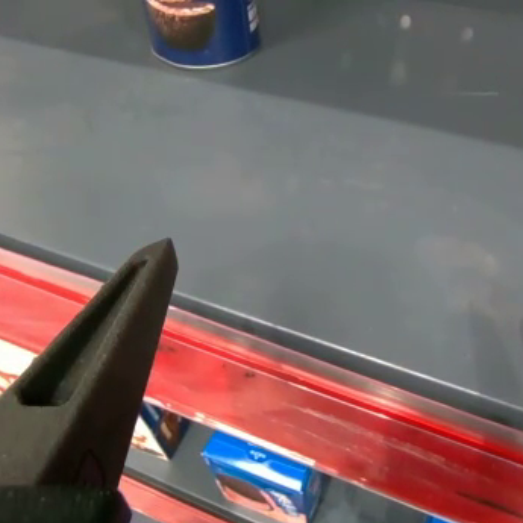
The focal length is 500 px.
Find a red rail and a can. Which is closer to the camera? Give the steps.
Red rail: pixel (510, 484), depth ~ 15.2 cm
Can: pixel (203, 32), depth ~ 25.6 cm
Compare the depths: 15.2 < 25.6
Closer to the camera: red rail
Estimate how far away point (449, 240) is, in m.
0.19
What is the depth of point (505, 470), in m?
0.15
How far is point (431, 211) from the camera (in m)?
0.20
